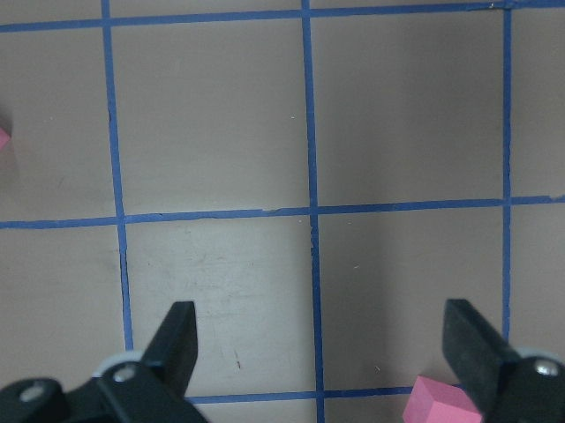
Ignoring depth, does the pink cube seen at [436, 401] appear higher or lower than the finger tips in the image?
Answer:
lower
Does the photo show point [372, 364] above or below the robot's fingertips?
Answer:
below
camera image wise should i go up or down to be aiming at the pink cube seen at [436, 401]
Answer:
down
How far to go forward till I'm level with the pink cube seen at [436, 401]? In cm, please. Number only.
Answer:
26.8
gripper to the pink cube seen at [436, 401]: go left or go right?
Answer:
right
